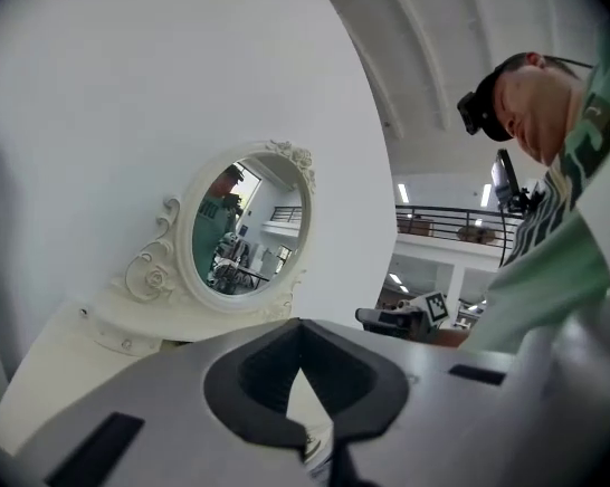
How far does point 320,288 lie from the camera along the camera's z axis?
93.2cm

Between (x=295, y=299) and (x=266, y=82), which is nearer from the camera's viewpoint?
(x=266, y=82)

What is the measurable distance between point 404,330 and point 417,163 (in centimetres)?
590.1

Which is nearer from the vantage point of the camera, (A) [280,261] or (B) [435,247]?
(A) [280,261]

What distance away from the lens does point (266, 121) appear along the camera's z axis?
0.54 meters

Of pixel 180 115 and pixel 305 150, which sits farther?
pixel 305 150

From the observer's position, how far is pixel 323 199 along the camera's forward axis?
83.1 cm

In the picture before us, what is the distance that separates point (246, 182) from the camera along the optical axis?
579mm

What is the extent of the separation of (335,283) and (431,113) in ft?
18.70

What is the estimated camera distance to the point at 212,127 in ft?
1.38

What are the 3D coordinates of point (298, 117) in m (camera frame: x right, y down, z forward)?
(-0.024, -0.559, 0.641)

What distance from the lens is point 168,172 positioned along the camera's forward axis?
36.7 cm

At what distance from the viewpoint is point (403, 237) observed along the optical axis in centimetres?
354.0

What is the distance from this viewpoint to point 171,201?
0.38 meters

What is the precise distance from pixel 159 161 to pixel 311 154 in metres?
0.61

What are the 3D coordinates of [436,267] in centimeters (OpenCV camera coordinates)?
(290.6, 55.1, 321.5)

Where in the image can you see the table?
(54,376)

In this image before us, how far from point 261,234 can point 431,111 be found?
590.8cm
